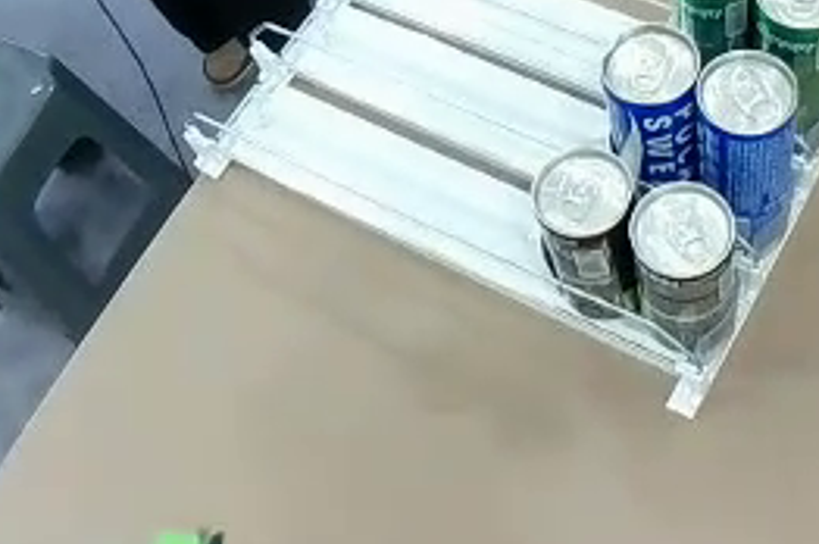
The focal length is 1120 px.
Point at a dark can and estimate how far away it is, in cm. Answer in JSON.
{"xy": [648, 67], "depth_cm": 57.6}
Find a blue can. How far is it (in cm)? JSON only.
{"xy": [748, 92], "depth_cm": 55.8}
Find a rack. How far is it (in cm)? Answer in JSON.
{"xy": [442, 67], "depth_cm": 76.4}
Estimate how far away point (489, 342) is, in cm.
66.6
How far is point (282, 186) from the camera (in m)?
0.739
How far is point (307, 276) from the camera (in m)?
0.706
